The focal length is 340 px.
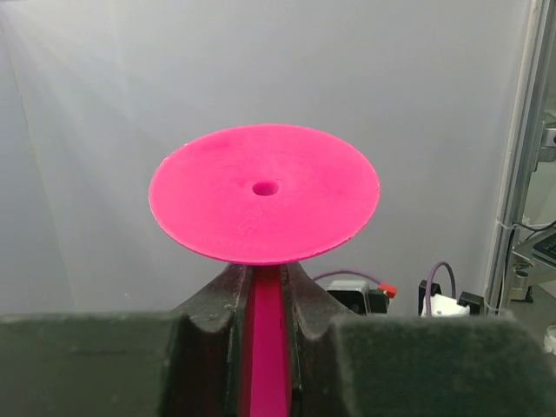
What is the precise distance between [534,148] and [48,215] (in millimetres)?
1062

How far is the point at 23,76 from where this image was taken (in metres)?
0.70

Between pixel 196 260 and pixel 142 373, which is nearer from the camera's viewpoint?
pixel 142 373

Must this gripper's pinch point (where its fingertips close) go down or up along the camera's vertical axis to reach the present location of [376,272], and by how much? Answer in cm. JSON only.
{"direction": "down", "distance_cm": 12.7}

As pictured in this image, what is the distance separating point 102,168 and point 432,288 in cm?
69.9

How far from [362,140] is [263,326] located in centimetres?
64.4

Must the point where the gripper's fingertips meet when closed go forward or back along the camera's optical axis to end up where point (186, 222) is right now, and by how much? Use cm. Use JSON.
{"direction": "back", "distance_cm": 4.5}

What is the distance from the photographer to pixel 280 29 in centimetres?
63.5

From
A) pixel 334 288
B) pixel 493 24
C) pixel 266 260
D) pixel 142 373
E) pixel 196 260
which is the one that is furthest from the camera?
pixel 196 260

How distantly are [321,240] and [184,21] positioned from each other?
67.7 cm

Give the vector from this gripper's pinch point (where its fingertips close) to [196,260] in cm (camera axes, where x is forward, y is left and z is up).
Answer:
(66.5, 17.7, -9.9)

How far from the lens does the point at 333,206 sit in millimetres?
109

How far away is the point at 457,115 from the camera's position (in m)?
0.68

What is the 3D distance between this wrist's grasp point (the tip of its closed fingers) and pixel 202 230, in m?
0.05

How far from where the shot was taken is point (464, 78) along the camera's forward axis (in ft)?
2.15

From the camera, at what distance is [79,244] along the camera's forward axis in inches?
32.30

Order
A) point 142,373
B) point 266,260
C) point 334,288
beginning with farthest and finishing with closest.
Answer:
point 334,288
point 266,260
point 142,373

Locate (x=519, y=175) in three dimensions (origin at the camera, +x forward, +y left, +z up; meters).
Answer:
(0.687, -0.507, 0.071)

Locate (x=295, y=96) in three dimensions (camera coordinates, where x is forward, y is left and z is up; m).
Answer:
(0.675, -0.048, 0.226)

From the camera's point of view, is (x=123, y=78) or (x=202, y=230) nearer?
(x=202, y=230)

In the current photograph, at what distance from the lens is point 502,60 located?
64.4 centimetres

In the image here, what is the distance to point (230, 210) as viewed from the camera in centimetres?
10.9

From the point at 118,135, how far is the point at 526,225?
0.88m

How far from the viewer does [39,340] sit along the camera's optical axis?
3.2 cm

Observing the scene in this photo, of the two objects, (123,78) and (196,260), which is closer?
(123,78)

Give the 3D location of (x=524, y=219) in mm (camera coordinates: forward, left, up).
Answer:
(736, -552, -19)

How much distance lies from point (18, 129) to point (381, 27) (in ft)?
2.51
